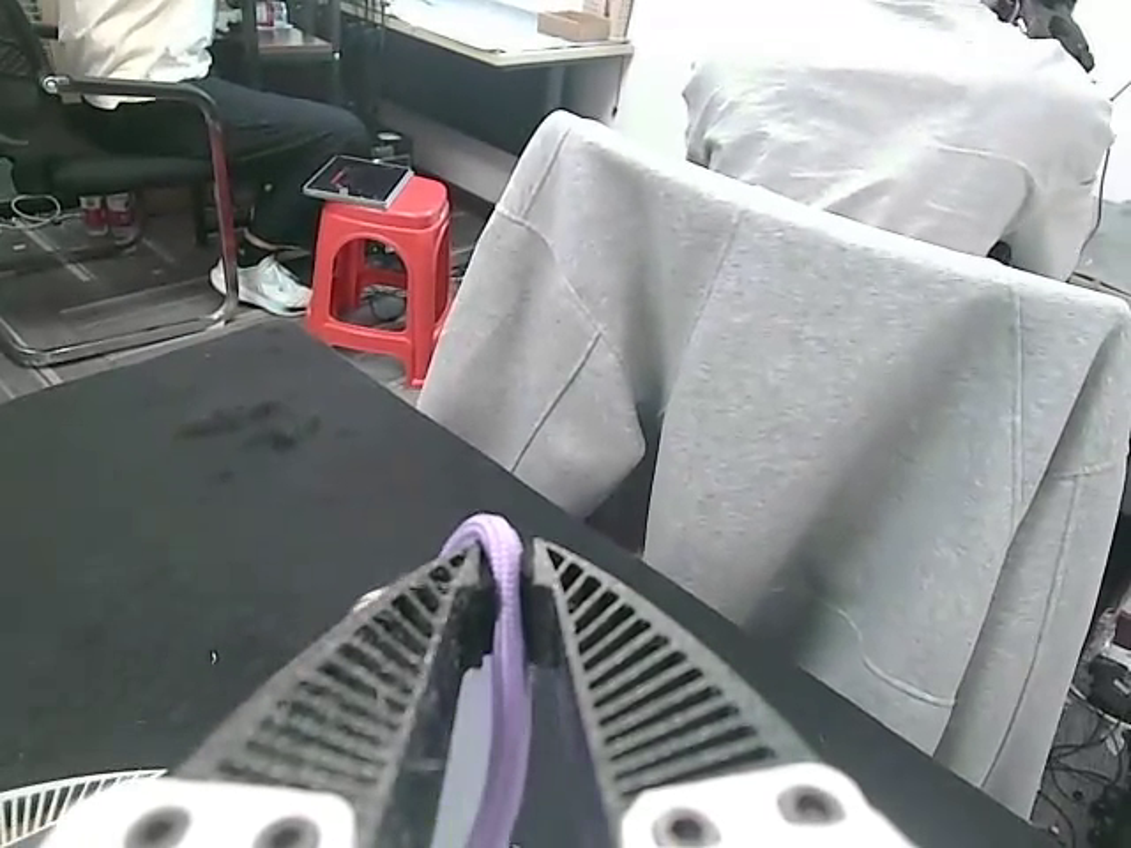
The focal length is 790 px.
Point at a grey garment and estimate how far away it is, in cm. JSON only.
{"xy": [794, 405], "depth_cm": 61.6}
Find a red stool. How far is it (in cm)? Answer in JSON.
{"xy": [375, 221], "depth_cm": 179.5}
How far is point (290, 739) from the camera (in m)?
0.090
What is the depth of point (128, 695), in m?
0.460
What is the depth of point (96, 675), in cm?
46.8
